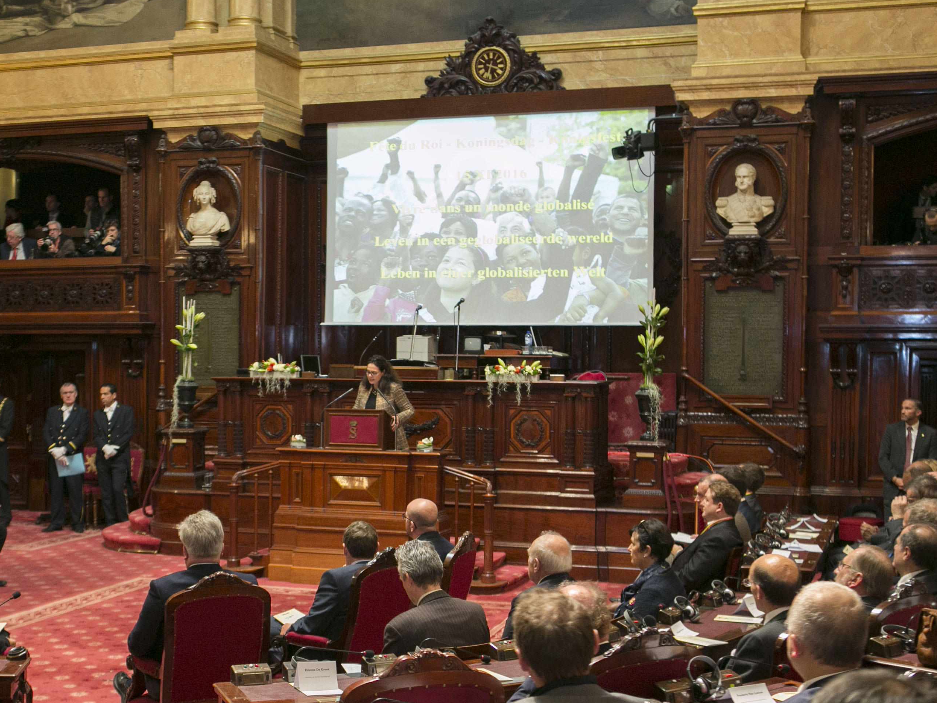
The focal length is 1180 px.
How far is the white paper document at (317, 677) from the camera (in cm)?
394.5
